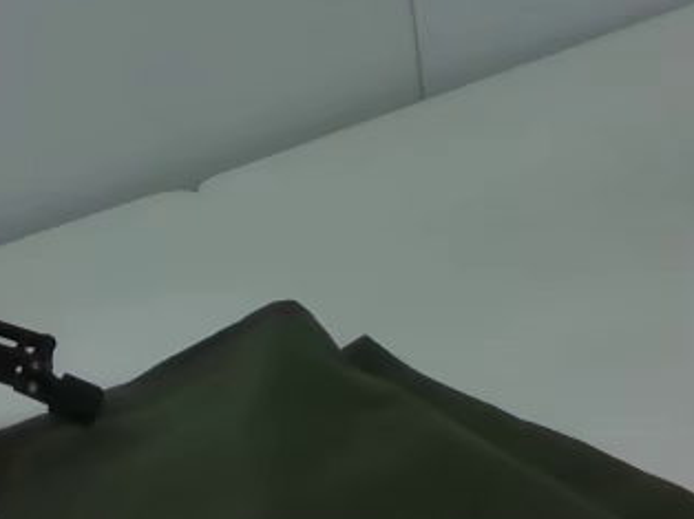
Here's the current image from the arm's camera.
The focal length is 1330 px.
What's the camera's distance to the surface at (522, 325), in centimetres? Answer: 66.7 centimetres.
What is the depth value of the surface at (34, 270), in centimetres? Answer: 83.9 centimetres.
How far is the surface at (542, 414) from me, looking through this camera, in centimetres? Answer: 58.9 centimetres.
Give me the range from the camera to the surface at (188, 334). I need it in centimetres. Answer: 71.8 centimetres.
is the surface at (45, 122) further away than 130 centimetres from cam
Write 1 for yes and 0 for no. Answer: 0
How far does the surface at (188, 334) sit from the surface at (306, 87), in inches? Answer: 13.7 inches.
